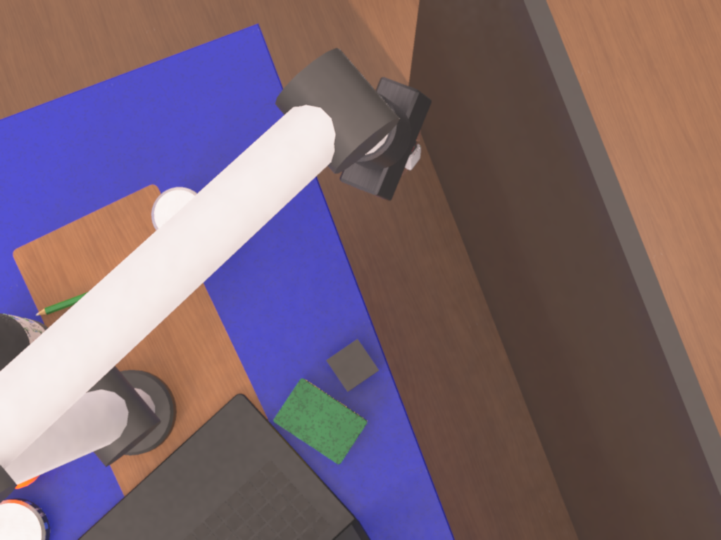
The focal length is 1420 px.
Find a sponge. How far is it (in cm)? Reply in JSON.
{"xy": [320, 420], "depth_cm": 174.9}
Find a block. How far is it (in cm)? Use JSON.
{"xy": [352, 365], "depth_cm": 174.5}
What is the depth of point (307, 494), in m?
1.76
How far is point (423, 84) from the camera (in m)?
2.40
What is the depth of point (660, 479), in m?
1.59
